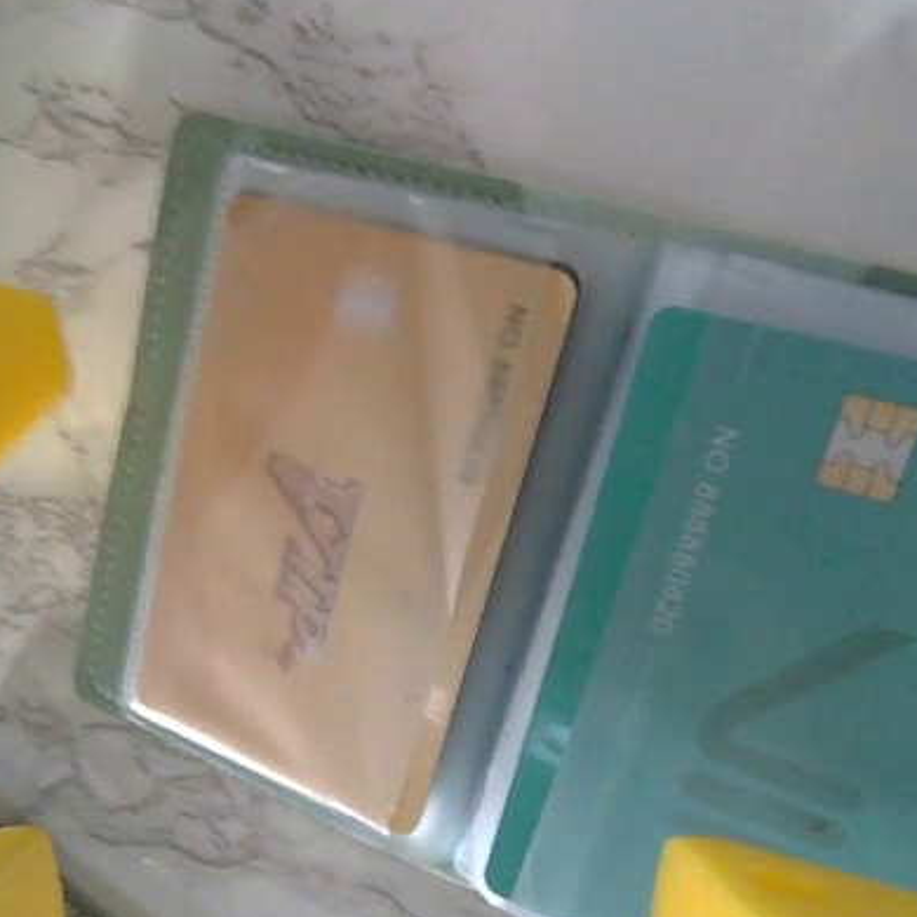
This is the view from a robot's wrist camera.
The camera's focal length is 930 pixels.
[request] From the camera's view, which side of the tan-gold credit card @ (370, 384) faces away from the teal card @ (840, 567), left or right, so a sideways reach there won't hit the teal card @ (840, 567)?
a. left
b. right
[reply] a.
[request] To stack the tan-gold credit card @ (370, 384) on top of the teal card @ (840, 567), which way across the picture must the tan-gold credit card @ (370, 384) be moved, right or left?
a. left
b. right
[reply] b.
